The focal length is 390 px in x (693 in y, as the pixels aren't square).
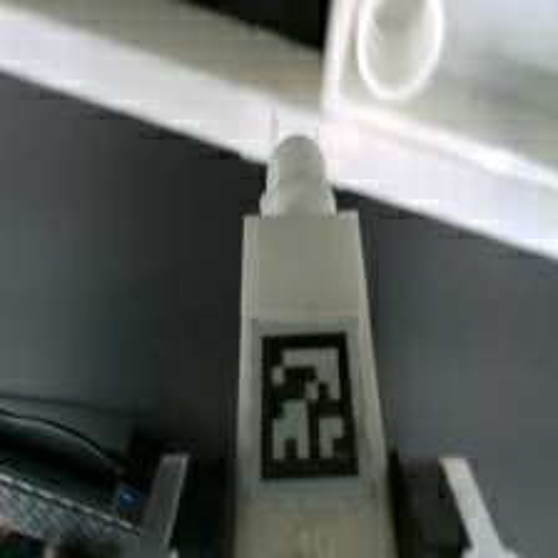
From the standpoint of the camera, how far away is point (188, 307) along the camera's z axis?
0.960 feet

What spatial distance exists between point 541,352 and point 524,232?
0.350 ft

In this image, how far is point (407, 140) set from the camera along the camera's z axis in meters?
0.176

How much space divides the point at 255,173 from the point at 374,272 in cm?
8.5

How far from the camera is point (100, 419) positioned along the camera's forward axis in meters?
0.384

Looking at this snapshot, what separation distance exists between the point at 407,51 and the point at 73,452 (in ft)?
1.314

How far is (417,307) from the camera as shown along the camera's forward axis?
26.1 cm

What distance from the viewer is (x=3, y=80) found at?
8.79 inches

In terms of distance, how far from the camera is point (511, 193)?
0.179 metres

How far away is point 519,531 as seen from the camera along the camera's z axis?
0.378 metres

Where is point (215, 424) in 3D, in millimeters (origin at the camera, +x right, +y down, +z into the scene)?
(-62, 78, 363)

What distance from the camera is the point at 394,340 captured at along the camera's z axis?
278 mm

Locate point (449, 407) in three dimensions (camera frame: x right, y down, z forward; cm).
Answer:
(12.9, 5.8, 30.5)

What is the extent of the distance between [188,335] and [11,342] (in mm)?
166

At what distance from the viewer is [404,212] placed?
0.228 meters

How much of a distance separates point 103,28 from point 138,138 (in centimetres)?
5.6

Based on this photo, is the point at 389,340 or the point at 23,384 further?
the point at 23,384

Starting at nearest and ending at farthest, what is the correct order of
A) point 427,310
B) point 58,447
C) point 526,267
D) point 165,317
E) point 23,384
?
point 526,267 < point 427,310 < point 165,317 < point 23,384 < point 58,447

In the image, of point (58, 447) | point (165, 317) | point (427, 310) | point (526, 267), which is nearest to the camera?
point (526, 267)

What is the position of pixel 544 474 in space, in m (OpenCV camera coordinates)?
(0.218, 0.094, 0.329)

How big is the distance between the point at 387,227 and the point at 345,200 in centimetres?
2.8

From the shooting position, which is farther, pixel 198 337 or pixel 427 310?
pixel 198 337

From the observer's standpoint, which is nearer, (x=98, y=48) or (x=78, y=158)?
(x=98, y=48)
